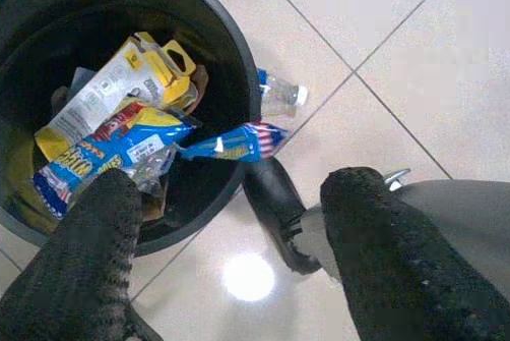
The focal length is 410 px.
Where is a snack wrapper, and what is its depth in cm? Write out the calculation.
Location: (253, 141)
Edges: (235, 129), (235, 160)
Size in the image = 160 - 129 = 31 px
Real size ≈ 2.6 cm
Depth = focal length * real size / size in the image = 410 * 2.6 / 31 = 34.4 cm
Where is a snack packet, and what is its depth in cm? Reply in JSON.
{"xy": [142, 69], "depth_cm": 43.9}
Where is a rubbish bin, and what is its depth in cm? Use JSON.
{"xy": [61, 14], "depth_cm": 39.7}
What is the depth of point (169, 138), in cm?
37.7
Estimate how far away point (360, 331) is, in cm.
8.3
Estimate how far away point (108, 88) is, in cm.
45.6
